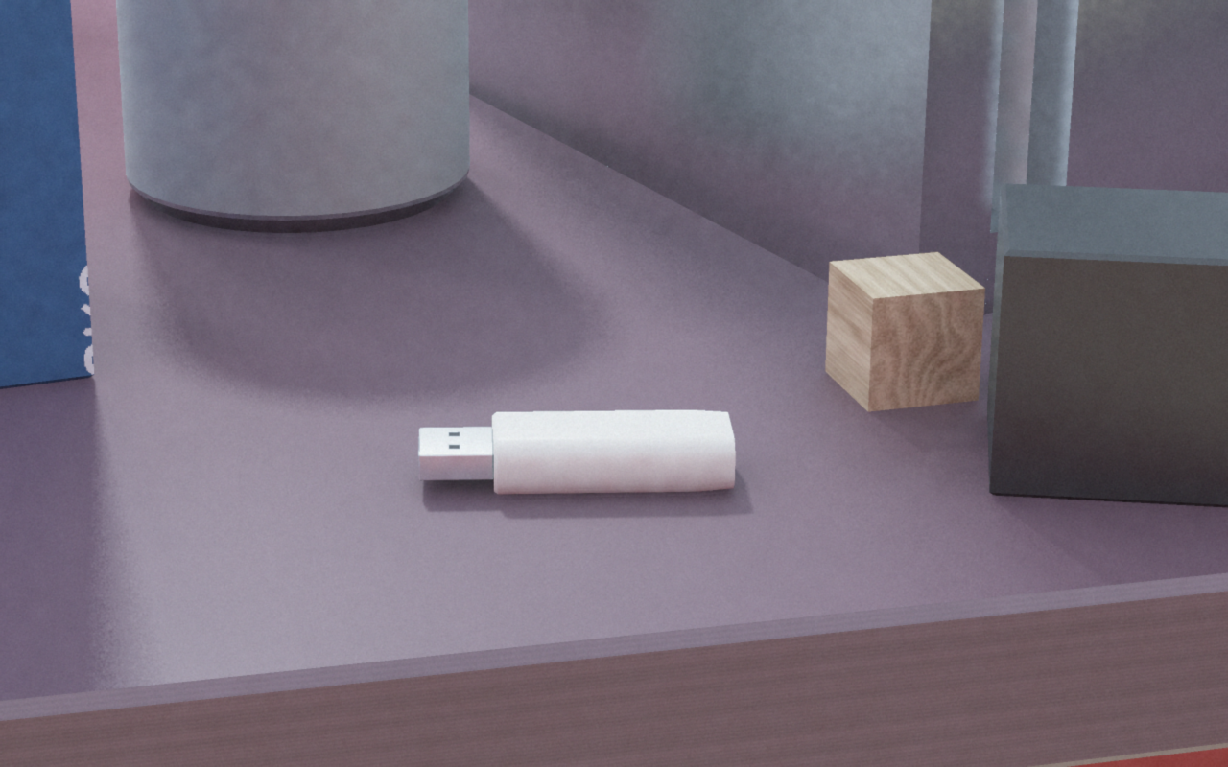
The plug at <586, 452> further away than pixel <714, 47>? No
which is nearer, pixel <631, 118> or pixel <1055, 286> Pixel <1055, 286>
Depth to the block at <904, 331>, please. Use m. Roughly 0.471 metres
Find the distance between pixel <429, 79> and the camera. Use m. Roughly 0.567 metres
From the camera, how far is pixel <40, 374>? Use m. Roughly 0.482 metres
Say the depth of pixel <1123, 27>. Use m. Roughly 0.502 metres
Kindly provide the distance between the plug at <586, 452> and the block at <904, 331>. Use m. Roughly 0.068 metres
